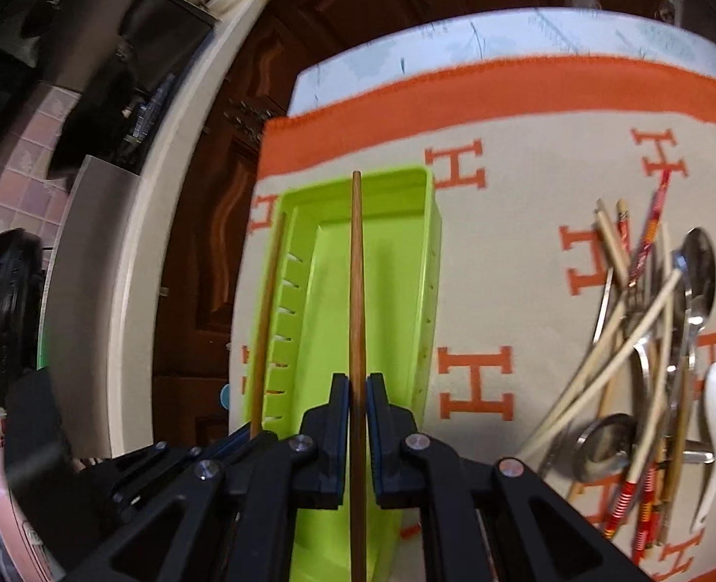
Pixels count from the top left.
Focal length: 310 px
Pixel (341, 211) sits nine inches from the camera.
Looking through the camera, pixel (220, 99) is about fifteen inches away.
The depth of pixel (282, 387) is nine inches.
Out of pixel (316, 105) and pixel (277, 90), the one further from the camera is pixel (277, 90).
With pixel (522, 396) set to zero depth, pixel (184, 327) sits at seven inches.
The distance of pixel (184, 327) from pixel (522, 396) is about fourteen inches.
